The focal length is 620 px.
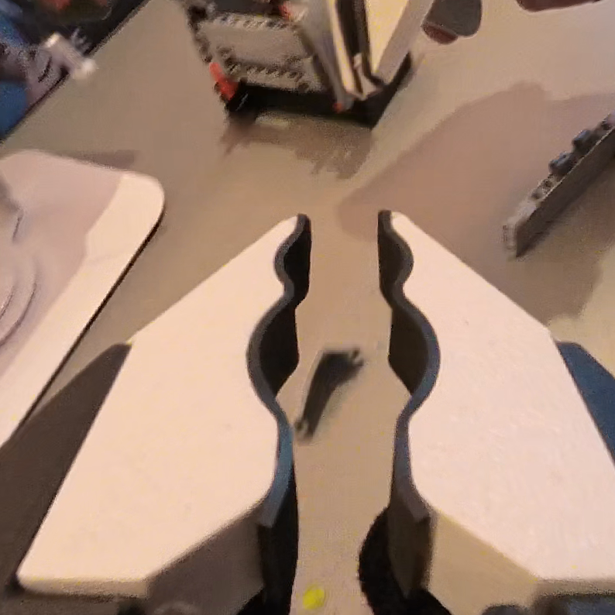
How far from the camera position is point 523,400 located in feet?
0.271

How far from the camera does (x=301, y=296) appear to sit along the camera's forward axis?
0.420 feet

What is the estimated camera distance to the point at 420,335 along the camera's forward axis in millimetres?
97

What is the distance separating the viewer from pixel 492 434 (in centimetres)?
7.8

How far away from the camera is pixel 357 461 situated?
0.867 feet

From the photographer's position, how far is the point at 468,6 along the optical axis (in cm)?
19.6

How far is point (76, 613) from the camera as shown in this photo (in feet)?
0.207

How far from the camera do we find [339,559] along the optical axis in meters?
0.248
